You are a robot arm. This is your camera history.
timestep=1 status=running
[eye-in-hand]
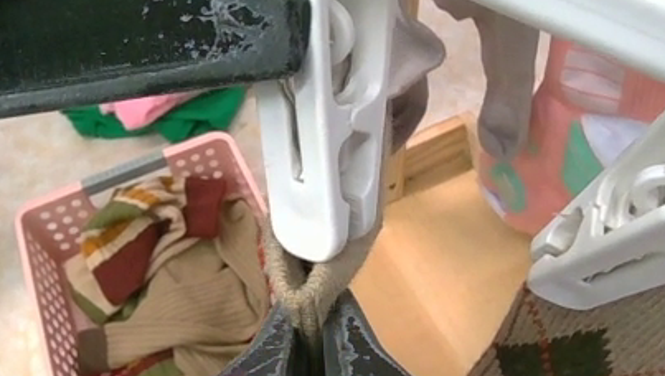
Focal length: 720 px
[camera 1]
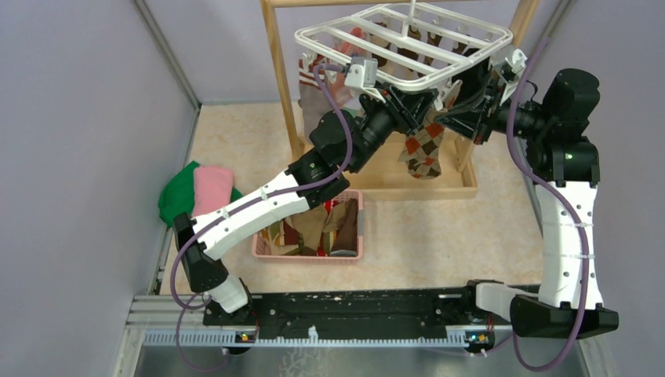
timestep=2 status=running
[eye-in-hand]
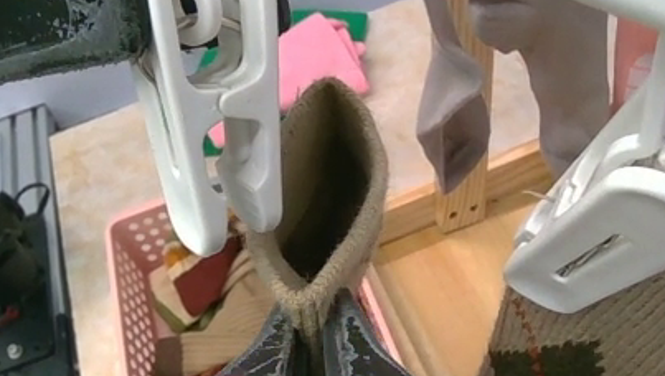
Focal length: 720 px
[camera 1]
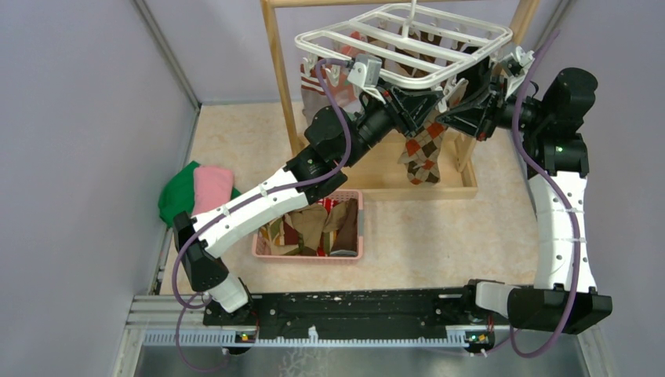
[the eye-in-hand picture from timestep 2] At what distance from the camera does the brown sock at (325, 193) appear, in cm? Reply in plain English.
15.0cm.
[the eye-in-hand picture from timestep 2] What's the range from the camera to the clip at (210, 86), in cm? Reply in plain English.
The depth is 11.1cm.
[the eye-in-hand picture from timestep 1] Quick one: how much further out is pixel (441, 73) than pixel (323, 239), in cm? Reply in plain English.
Roughly 71.2cm.
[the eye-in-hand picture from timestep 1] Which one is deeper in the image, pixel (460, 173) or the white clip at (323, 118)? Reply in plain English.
Pixel (460, 173), I'd say.
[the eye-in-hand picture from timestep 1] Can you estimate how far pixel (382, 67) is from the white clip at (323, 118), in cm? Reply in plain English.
My estimate is 1.6cm.
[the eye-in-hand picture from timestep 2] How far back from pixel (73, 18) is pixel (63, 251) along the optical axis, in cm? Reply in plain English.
67.9cm.
